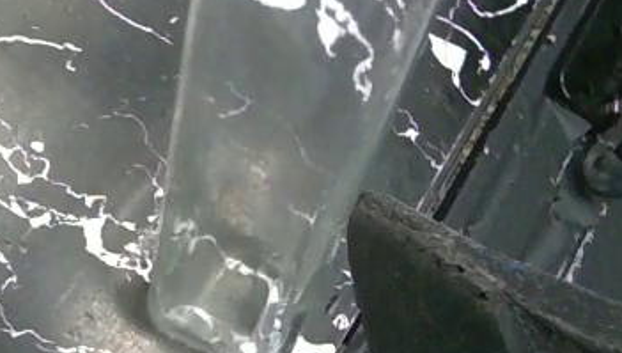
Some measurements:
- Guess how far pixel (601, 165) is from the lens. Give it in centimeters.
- Roughly 40.1 cm.
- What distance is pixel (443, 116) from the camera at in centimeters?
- Roughly 37.1 cm.
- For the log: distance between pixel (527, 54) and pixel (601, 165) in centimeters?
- Roughly 6.2 cm.
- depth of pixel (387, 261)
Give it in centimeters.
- Roughly 13.5 cm.
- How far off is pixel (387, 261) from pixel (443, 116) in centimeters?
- Roughly 24.3 cm.
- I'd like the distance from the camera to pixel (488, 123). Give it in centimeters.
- Roughly 38.2 cm.
